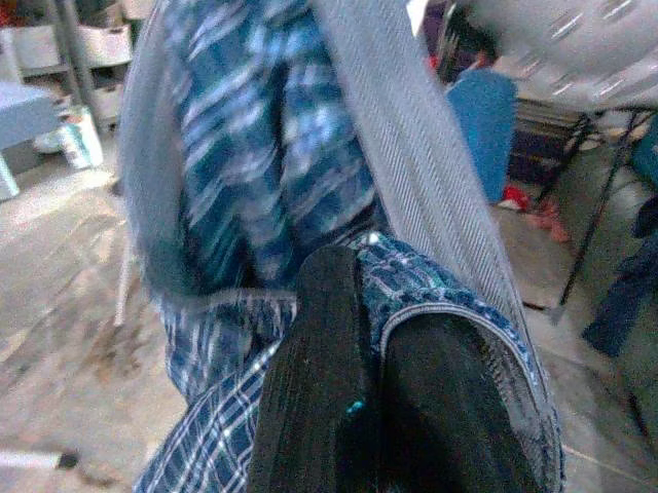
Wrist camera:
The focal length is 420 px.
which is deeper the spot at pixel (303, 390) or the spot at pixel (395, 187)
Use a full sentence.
Of the spot at pixel (303, 390) and the spot at pixel (395, 187), the more distant from the viewpoint is the spot at pixel (395, 187).

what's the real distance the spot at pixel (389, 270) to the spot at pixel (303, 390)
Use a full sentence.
The straight-line distance between the spot at pixel (389, 270) and the spot at pixel (303, 390) is 3.1 centimeters.

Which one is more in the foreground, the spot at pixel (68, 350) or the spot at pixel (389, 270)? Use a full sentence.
Checking the spot at pixel (68, 350) against the spot at pixel (389, 270), the one with less depth is the spot at pixel (389, 270).

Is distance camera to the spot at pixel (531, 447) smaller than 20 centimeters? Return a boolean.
true

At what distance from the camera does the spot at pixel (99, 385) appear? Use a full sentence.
Looking through the camera, the spot at pixel (99, 385) is about 97.6 centimeters away.

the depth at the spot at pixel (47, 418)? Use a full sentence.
The distance between the camera and the spot at pixel (47, 418) comes out to 90.7 centimeters.

